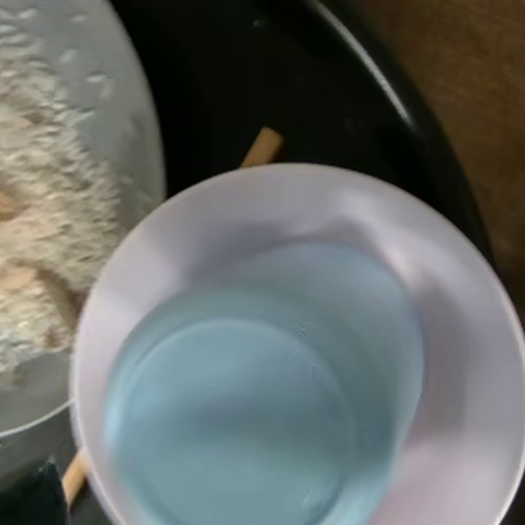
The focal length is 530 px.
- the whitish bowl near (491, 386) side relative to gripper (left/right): right
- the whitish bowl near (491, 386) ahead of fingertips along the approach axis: 37 mm
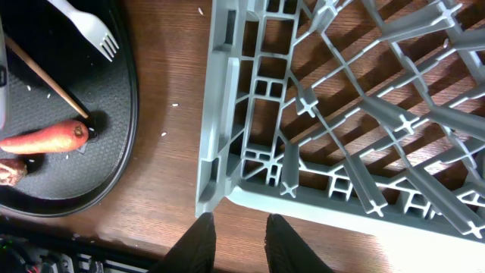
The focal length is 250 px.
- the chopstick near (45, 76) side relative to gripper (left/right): left
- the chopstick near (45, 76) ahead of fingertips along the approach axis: 207 mm
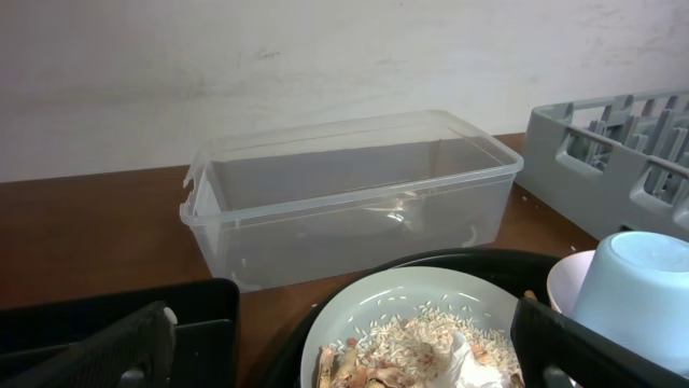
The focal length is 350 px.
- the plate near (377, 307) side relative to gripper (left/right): right
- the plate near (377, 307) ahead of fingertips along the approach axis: 154 mm
